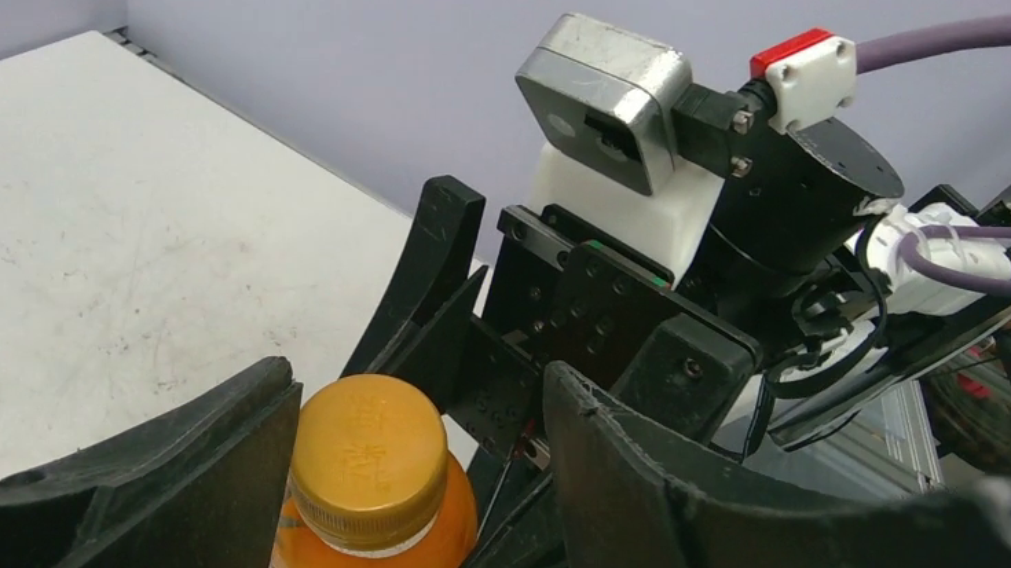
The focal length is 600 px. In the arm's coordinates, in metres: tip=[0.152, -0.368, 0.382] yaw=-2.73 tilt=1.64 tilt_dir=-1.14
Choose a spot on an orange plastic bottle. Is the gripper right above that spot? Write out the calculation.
Orange plastic bottle: at (370, 461)
Spot straight below the gripper: (408, 384)
Error right in the image ≈ -0.007 m
Error up in the image ≈ -0.022 m
Image right, in the arm's axes = (cos(yaw), sin(yaw)) = (cos(-2.73), sin(-2.73)) = (-0.916, -0.400)
Image up, in the arm's axes = (-sin(yaw), cos(yaw)) = (0.400, -0.916)
Move = error right * image right + error up * image up = -0.007 * (-0.916, -0.400) + (-0.022) * (0.400, -0.916) = (-0.002, 0.023) m
Target = tip + move = (0.152, -0.368) + (-0.002, 0.023) = (0.150, -0.345) m
Distance to move = sqrt((-0.002)^2 + 0.023^2) = 0.023 m
Lined up (within 0.02 m)? 0.023 >= 0.02, so no
